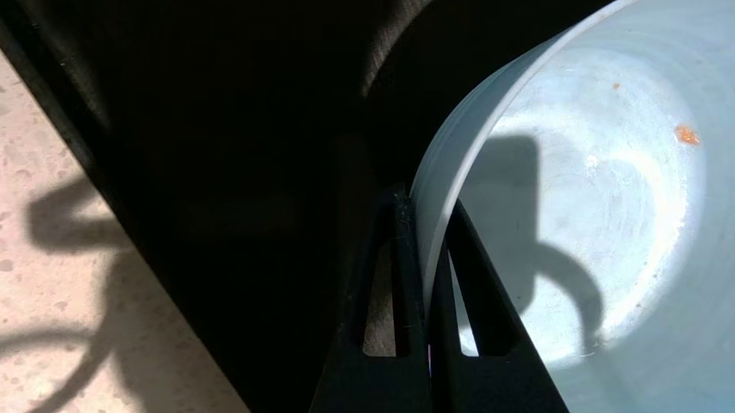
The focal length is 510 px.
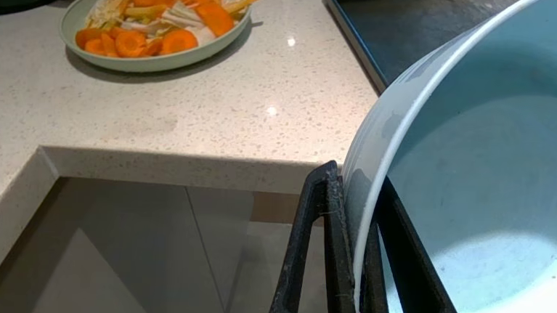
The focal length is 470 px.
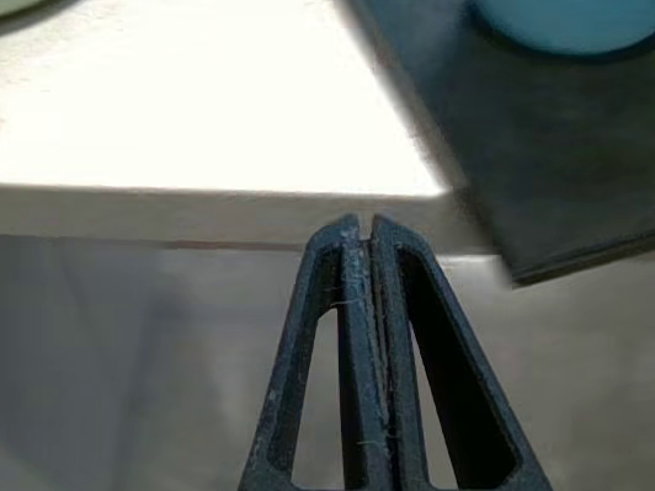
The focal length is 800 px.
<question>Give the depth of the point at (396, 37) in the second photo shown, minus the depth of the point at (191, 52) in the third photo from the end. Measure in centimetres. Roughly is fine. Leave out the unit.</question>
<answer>36</answer>
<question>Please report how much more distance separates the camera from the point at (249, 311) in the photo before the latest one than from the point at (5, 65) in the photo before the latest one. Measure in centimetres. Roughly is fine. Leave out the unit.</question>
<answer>65</answer>
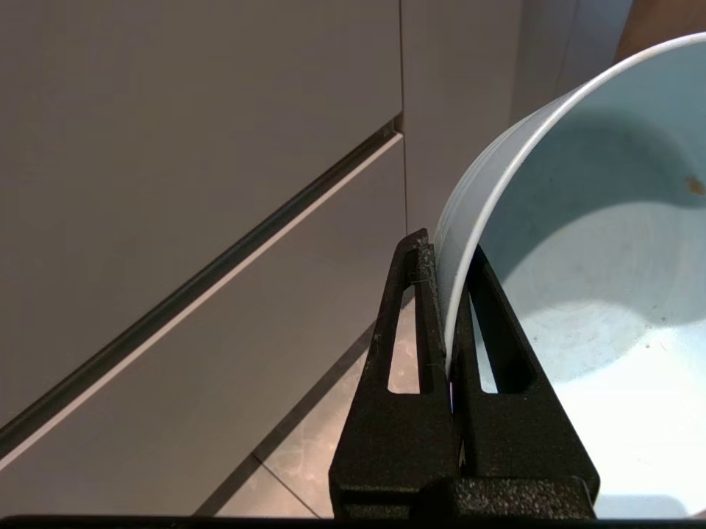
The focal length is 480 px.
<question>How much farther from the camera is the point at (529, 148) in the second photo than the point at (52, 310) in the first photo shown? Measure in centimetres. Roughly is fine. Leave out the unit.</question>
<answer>4</answer>
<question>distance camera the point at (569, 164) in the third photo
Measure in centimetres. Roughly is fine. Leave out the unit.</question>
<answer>36</answer>
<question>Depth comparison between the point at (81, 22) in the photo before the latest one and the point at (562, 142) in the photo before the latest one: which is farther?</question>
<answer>point at (81, 22) in the photo before the latest one</answer>
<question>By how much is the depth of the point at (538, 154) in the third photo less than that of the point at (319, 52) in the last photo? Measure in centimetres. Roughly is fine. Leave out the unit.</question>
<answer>6</answer>
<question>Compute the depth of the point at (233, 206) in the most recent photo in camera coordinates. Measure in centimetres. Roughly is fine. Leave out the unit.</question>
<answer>43</answer>
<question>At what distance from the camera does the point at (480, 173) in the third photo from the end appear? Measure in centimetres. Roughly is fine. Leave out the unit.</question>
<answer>21</answer>
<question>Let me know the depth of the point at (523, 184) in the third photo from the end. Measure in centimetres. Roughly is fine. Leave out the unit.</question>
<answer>21</answer>
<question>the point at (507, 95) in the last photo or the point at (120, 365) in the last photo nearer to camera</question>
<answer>point at (120, 365) in the last photo</answer>
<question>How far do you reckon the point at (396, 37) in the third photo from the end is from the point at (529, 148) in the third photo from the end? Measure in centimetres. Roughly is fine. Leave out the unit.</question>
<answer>32</answer>
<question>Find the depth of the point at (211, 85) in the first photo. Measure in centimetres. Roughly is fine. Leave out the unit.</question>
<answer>15</answer>
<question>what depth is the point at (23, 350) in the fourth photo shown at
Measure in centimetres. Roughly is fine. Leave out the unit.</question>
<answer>34</answer>
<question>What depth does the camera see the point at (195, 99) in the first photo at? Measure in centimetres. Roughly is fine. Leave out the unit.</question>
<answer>15</answer>
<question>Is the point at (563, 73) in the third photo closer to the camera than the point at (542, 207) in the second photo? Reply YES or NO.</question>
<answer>NO</answer>
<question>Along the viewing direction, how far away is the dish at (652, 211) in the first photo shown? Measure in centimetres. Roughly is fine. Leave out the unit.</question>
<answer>17</answer>
